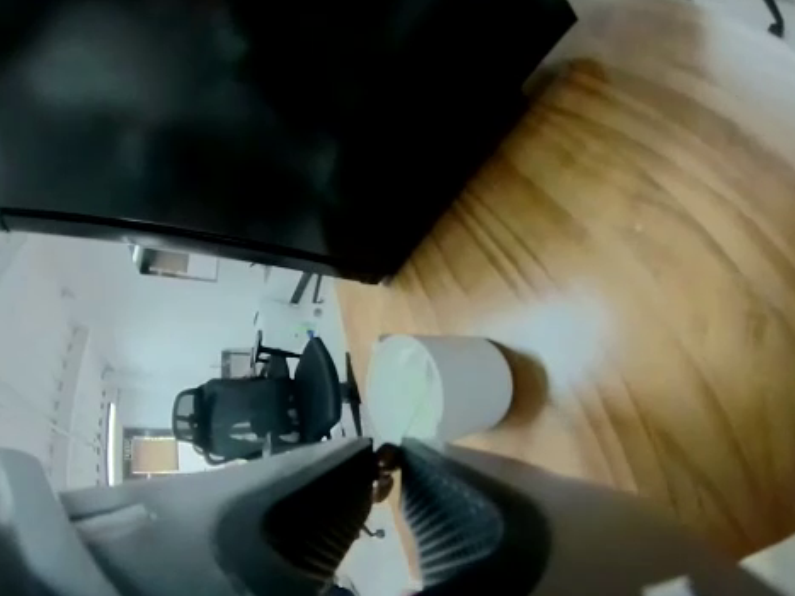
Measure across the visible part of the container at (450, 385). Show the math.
True size ~ 11.3 cm
Opposite edges: (367, 388), (513, 393)
Apparent size = sqrt((513 - 367)**2 + (393 - 388)**2) = 146 px
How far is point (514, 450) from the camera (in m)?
0.185
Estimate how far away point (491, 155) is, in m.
0.227
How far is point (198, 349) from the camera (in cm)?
329.3
